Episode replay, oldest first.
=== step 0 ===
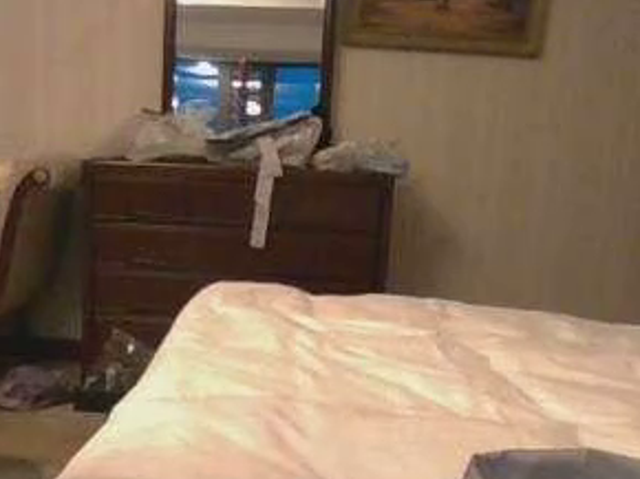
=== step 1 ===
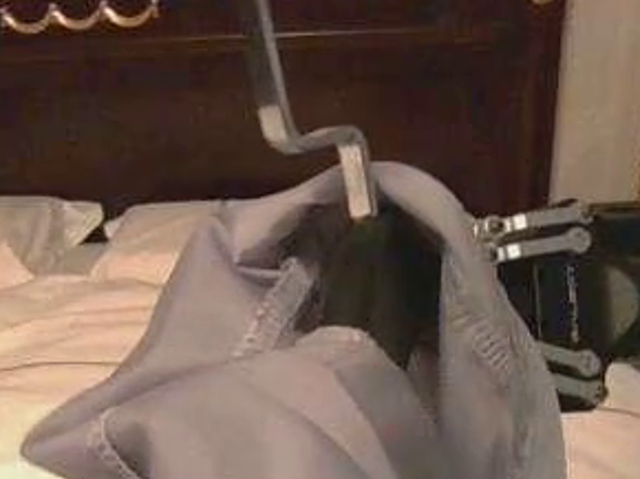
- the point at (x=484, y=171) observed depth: 1.86 metres.
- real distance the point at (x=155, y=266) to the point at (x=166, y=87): 0.53 metres.
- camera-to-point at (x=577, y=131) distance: 1.87 metres.
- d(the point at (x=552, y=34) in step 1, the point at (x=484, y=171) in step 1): 0.29 metres.
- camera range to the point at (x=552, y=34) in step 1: 1.77 metres.
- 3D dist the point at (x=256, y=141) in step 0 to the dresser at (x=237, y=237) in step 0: 0.37 metres.
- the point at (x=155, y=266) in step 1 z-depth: 1.48 metres.
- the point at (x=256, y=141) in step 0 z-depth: 3.36 metres.
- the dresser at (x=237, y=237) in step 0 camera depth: 3.34 metres.
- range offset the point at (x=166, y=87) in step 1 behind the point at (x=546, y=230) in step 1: 1.48 metres.
